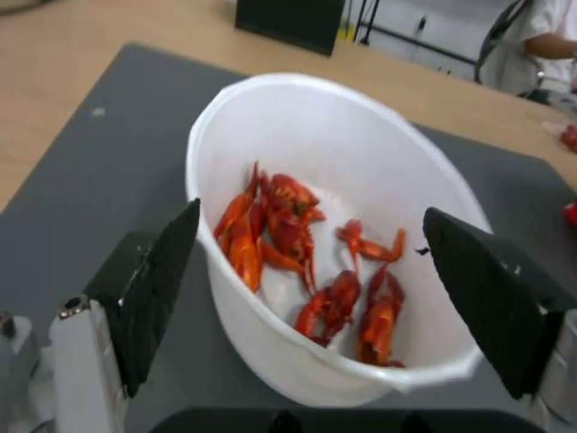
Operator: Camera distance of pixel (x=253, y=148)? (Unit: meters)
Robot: Approximately 0.293 meters.
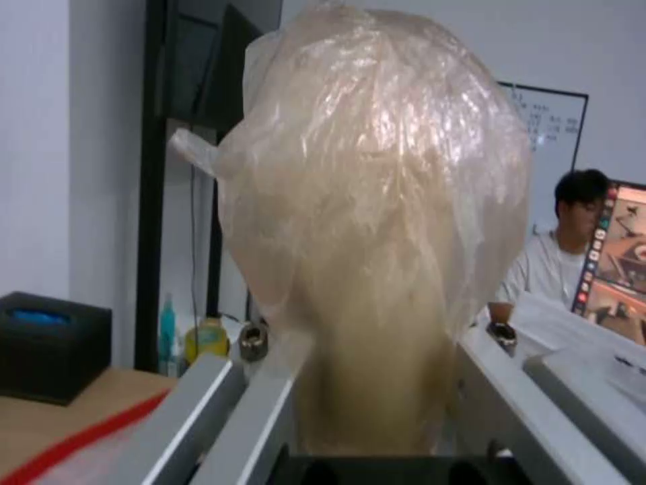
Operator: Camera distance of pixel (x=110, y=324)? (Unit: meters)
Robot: Approximately 0.675 meters.
